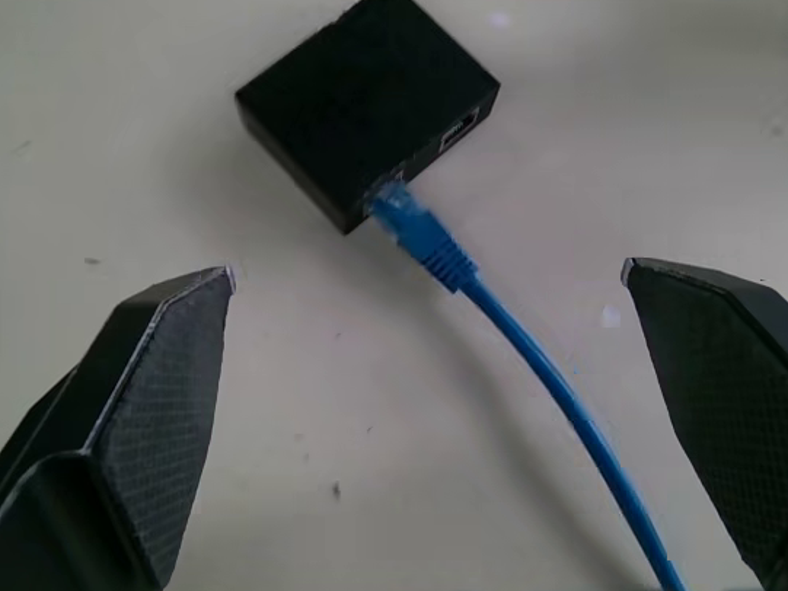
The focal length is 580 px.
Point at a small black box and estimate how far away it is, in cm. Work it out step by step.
Pixel: (360, 108)
Edges: (314, 35), (424, 167)
Apparent size = √((424 - 314)² + (167 - 35)²) = 172 px
Physical size ≈ 4.7 cm
Distance from the camera = focal length × physical size / apparent size = 580 × 4.7 / 172 = 15.8 cm
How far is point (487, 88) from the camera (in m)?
0.155
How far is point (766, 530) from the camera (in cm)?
6.7
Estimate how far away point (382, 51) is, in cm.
15.7
